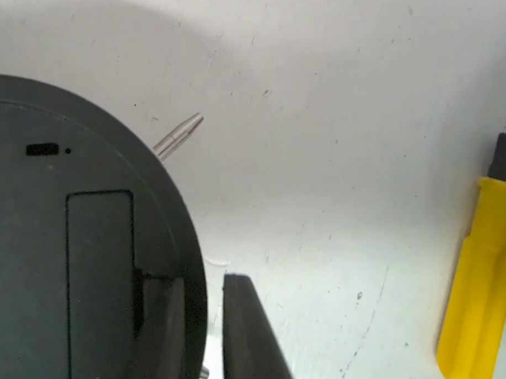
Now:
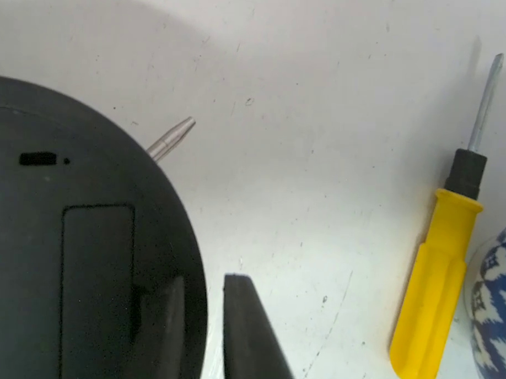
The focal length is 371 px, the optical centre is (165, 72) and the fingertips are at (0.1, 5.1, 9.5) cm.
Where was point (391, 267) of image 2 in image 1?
[432, 262]
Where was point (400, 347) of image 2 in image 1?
[448, 349]
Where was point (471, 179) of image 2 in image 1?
out of view
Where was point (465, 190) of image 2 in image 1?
out of view
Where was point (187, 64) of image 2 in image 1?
[203, 60]
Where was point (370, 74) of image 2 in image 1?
[394, 62]
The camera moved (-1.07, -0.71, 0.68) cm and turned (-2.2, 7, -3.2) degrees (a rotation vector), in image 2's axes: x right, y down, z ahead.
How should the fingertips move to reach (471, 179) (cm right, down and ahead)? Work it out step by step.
In image 1: out of view, so can't triangulate
Depth by eye ≈ 15.7 cm
Right of the camera ≈ 13.0 cm
Down from the camera ≈ 4.2 cm
Offset = (right, down, depth) − fingertips = (13.0, 4.2, 15.7) − (0.1, 5.1, 9.5) = (12.9, -0.9, 6.2) cm
Between the fingers? no
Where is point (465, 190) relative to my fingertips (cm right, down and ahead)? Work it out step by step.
In image 1: out of view, so can't triangulate
Depth by eye ≈ 15.6 cm
Right of the camera ≈ 12.6 cm
Down from the camera ≈ 4.7 cm
Offset = (right, down, depth) − fingertips = (12.6, 4.7, 15.6) − (0.1, 5.1, 9.5) = (12.5, -0.4, 6.1) cm
Between the fingers? no
